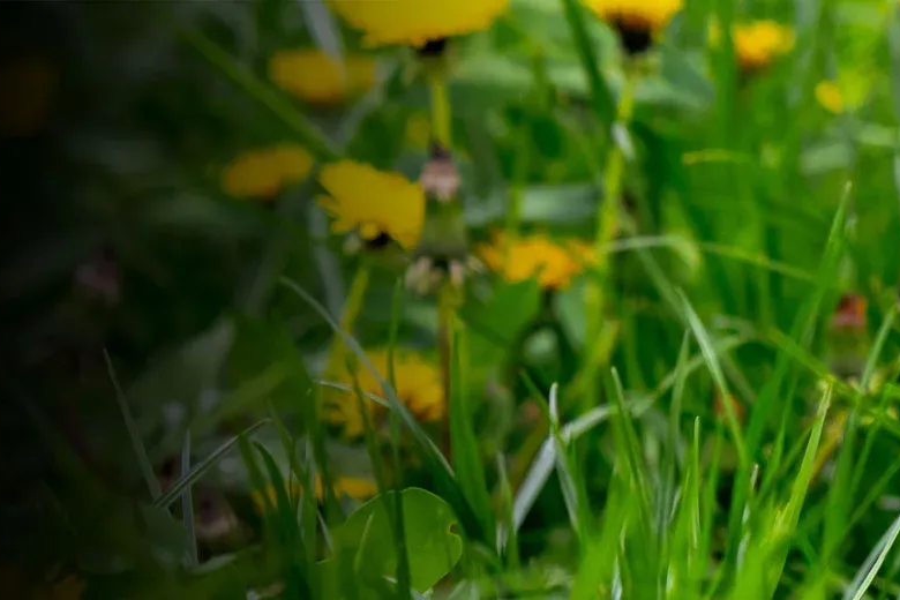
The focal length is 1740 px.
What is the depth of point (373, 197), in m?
0.40
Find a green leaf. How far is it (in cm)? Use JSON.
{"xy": [419, 538], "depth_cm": 34.9}
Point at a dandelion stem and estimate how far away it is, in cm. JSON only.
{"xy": [610, 209], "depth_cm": 47.4}
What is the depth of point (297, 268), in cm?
49.6
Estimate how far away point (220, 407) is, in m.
0.38
